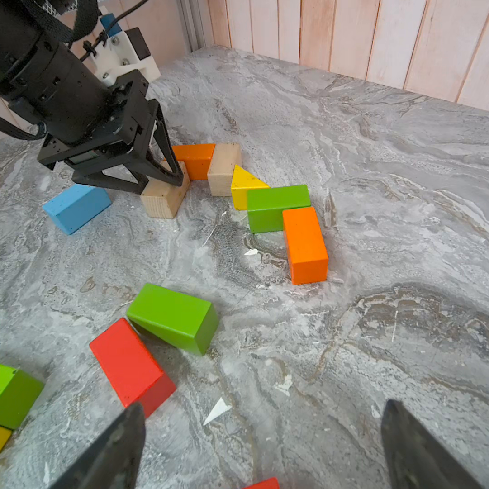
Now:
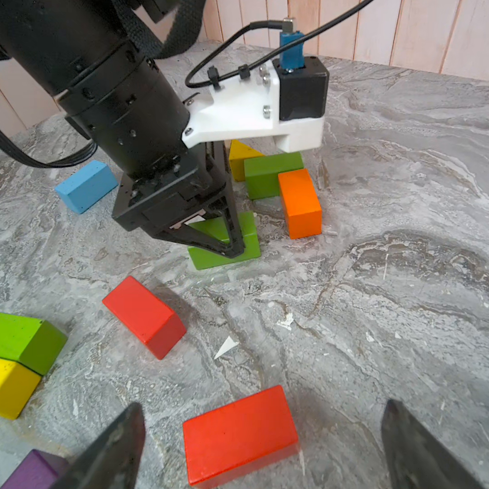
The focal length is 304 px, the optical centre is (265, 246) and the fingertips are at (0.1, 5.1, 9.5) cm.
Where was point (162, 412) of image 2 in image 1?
[143, 487]
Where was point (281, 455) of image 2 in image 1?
out of view
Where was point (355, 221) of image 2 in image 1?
[363, 268]
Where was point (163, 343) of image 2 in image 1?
[148, 400]
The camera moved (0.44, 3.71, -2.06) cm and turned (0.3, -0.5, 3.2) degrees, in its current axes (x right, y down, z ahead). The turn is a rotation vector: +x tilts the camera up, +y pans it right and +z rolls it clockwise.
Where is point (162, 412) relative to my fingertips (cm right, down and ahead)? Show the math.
Match in image 1: (143, 487)
Lens distortion: small
With the camera's turn undone = (143, 487) rotated by (-0.3, 0.5, -3.2) degrees = (159, 495)
Parallax in y = 495 − 412 = 83 px
Pixels from centre = 495 − 246 = 249 px
Depth = (focal length × move down − pixels from centre × move ahead) ÷ parallax = (304 × 3.71 − 249 × (-2.06)) ÷ 83 = (1127.84 − (-512.94)) ÷ 83 = 1640.78 ÷ 83 = 19.8 cm
Right of the camera ≈ -6.7 cm
Down from the camera ≈ 10.1 cm
Offset = (right, down, depth) − fingertips = (-6.7, 10.1, 19.8) − (0.1, 5.1, 9.5) = (-6.8, 5.0, 10.3) cm
Would the fingertips close on that exact spot? no
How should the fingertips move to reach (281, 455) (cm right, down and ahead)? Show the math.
Match in image 1: out of view, so can't triangulate
Depth ≈ 16.9 cm
Right of the camera ≈ 0.9 cm
Down from the camera ≈ 10.9 cm
Offset = (right, down, depth) − fingertips = (0.9, 10.9, 16.9) − (0.1, 5.1, 9.5) = (0.8, 5.8, 7.4) cm
Would the fingertips close on that exact spot? no
